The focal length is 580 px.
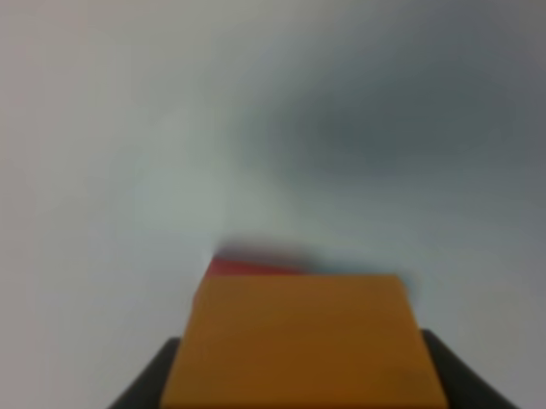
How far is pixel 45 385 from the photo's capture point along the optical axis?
10.26 inches

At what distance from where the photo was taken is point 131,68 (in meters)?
0.23

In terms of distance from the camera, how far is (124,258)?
0.806 ft

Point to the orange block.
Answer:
[301, 360]

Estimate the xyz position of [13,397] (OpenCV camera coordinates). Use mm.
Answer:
(-118, 88, 264)

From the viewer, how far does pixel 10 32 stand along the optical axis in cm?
23.1

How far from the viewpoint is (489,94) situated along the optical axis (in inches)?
8.63

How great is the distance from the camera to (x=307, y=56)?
0.735ft

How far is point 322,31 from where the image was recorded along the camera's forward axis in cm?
22.2

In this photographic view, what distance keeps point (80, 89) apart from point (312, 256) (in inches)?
4.53

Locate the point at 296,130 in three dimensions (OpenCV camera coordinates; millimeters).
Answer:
(9, -29, 229)

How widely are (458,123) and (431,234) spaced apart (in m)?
0.04

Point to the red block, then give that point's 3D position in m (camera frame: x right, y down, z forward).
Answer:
[248, 267], at (-0.010, 0.026, 0.241)

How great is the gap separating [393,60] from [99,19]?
0.11m

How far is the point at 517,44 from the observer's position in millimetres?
216

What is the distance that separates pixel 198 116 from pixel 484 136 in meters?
0.11
